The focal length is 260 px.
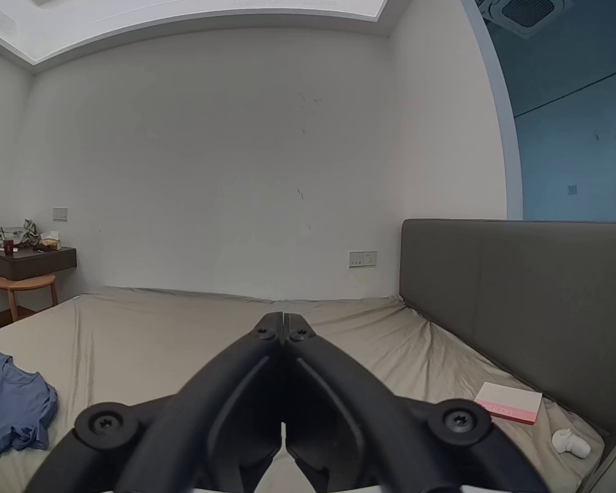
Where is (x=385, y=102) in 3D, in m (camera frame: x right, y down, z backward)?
(0.539, -0.927, -1.479)

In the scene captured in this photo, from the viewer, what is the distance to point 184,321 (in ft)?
3.628

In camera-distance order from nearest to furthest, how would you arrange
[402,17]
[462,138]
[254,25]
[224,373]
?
[224,373]
[462,138]
[402,17]
[254,25]

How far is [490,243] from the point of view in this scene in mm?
777

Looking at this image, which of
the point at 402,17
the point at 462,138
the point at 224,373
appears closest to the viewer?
the point at 224,373

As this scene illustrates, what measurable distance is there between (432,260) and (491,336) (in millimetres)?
502

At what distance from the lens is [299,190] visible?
1480mm

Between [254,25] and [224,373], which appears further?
[254,25]

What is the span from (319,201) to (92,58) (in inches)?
85.44

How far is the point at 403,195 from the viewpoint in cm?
155.7

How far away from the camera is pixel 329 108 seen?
1443mm

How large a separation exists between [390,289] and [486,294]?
837mm

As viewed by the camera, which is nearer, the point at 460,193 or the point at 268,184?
the point at 460,193

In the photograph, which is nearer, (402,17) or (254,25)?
(402,17)

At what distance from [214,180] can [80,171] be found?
1073 mm

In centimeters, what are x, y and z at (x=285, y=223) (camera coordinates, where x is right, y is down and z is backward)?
(-13.0, -13.4, -149.3)

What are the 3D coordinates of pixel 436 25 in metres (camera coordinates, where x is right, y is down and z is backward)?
(0.724, -1.101, -0.895)

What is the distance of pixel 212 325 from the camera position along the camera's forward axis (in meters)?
1.107

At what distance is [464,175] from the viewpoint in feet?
3.269

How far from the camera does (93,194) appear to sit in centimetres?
132.1

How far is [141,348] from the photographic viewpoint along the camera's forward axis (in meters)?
0.794

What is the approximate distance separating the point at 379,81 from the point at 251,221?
1.266 metres

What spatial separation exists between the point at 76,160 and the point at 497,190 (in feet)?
8.116
